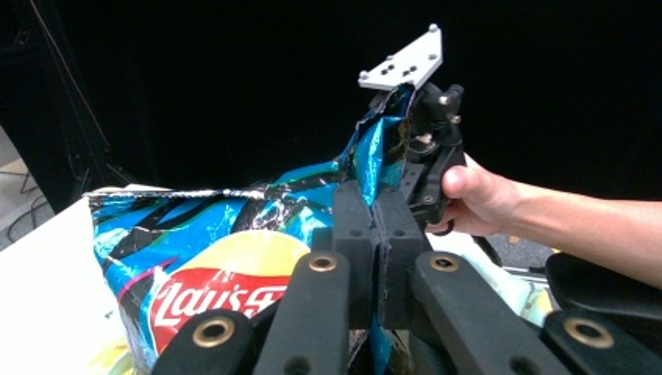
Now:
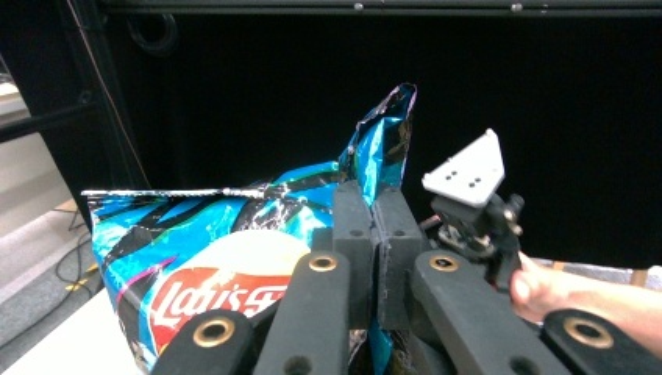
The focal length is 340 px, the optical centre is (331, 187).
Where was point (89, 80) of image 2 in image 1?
[26, 19]
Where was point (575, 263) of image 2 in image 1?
hidden
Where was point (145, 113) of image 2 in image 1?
[98, 62]
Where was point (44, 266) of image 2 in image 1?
out of view
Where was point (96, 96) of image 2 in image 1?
[36, 38]
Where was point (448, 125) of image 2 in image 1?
hidden
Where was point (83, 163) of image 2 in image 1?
[27, 114]
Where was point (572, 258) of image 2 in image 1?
hidden
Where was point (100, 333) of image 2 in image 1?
[30, 266]
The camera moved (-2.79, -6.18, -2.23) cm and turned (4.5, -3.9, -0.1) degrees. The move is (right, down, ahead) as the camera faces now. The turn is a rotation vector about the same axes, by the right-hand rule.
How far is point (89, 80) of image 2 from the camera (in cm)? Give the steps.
Match in image 1: (26, 19)
Lens distortion: small
With the camera's turn undone = (26, 19) rotated by (-4.5, 3.9, 0.1) degrees = (75, 59)
Parallax in y = 59 - 80 = -21 px
Pixels from centre = 59 - 187 = -128 px
Depth = (focal length × move down - pixels from centre × move ahead) / parallax = (340 × (-6.18) - (-128) × (-2.23)) / (-21) = (-2101.2 - 285.44) / (-21) = -2386.64 / (-21) = 113.6 cm
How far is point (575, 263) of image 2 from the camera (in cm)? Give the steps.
Match in image 1: hidden, so can't triangulate
Estimated depth ≈ 137.6 cm
